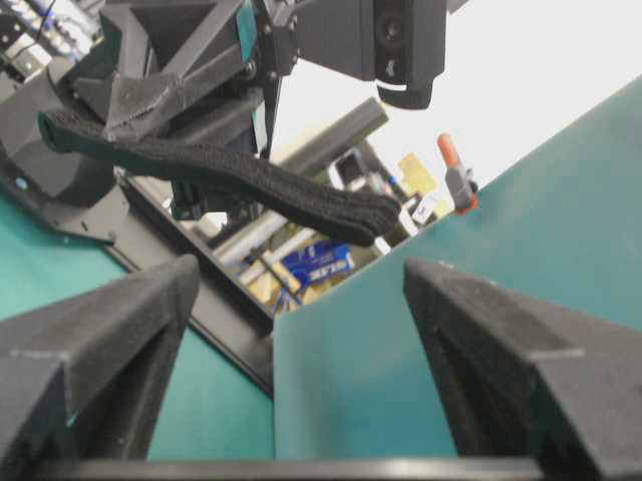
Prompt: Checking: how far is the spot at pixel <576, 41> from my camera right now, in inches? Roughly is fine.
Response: 131 inches.

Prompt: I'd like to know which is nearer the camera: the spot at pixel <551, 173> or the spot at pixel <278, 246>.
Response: The spot at pixel <551, 173>.

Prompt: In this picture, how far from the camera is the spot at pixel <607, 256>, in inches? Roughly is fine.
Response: 24 inches.

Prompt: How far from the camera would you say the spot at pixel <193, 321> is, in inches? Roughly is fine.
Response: 28 inches.

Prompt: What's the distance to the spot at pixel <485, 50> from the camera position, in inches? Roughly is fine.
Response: 133 inches.

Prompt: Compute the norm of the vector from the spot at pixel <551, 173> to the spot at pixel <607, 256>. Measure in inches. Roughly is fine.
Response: 8 inches.

